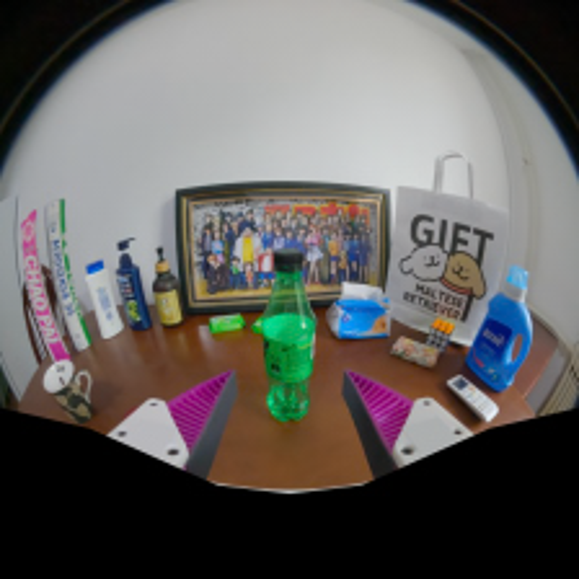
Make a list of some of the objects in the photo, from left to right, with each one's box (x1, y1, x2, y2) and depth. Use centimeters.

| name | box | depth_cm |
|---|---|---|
| white bottle | [85, 261, 124, 339] | 45.3 |
| dark blue pump bottle | [116, 238, 153, 331] | 45.0 |
| brown pump bottle | [153, 248, 184, 326] | 50.7 |
| framed group photo | [176, 181, 390, 313] | 57.8 |
| green small box | [209, 313, 246, 333] | 53.7 |
| green plastic bottle | [261, 248, 315, 421] | 23.6 |
| blue tissue pack | [326, 297, 390, 339] | 49.0 |
| white gift bag | [385, 153, 509, 346] | 43.1 |

